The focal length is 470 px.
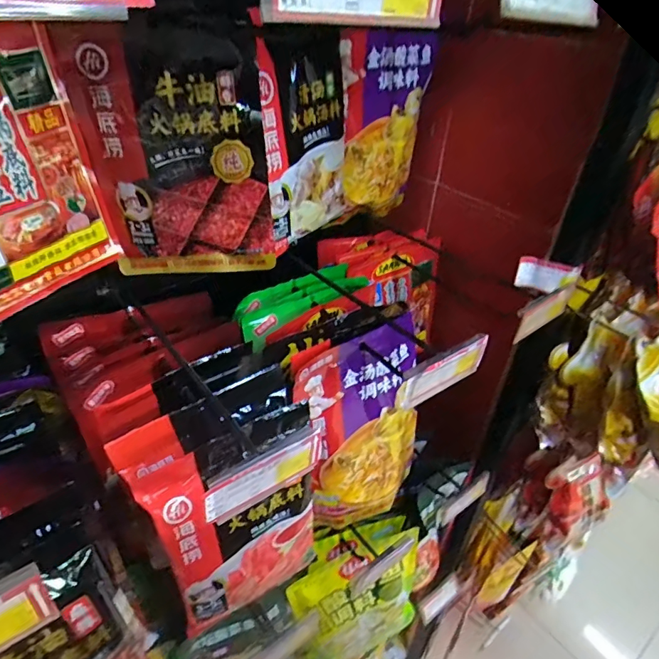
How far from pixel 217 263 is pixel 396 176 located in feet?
1.06

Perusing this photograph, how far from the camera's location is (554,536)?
0.80 meters

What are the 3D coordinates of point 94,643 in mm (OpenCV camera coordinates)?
(-174, 233, 350)

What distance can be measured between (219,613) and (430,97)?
0.72 m

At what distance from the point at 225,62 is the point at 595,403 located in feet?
2.02

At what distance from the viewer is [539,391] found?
64.5 cm

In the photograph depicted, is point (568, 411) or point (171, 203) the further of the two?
point (568, 411)

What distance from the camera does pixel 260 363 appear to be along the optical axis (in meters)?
0.52

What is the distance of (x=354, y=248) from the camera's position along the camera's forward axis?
72.2cm

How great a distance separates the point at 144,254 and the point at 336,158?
244mm

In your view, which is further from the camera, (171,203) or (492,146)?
(492,146)

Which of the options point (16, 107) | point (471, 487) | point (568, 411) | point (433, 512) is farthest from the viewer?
point (433, 512)

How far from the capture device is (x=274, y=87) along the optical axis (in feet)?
1.47

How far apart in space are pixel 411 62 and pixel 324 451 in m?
0.49

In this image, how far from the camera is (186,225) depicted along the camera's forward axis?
447 mm

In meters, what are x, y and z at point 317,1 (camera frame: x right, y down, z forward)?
(-0.005, -0.132, 0.190)

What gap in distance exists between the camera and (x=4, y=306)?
387mm

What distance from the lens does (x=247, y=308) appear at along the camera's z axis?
56.4cm

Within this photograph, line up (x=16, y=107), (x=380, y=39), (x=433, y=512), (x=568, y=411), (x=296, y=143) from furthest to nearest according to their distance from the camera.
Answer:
(x=433, y=512), (x=568, y=411), (x=380, y=39), (x=296, y=143), (x=16, y=107)

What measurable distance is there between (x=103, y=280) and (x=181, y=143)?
8.39 inches

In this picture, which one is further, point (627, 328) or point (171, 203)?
point (627, 328)

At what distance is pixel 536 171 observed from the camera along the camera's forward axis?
0.59 m

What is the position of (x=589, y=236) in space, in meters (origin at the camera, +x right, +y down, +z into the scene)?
(0.313, -0.112, 0.569)
